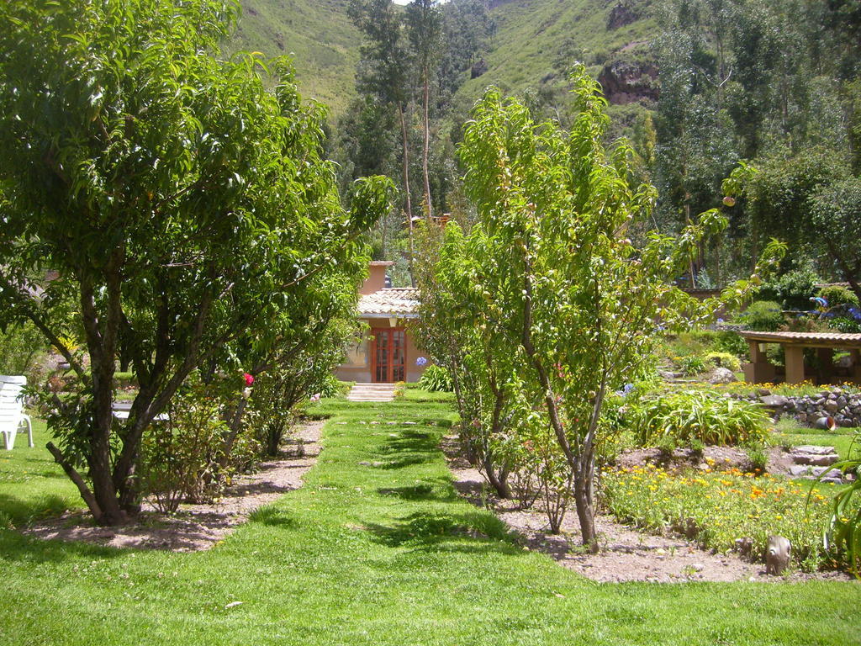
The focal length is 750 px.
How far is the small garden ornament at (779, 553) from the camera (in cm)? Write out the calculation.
Opposite edges: (779, 535), (776, 575)
Actual size ≈ 31.3 cm
Size in the image = √((779 - 776)² + (575 - 535)²) = 40 px
Depth = focal length × actual size / size in the image = 750 × 31.3 / 40 = 586.9 cm
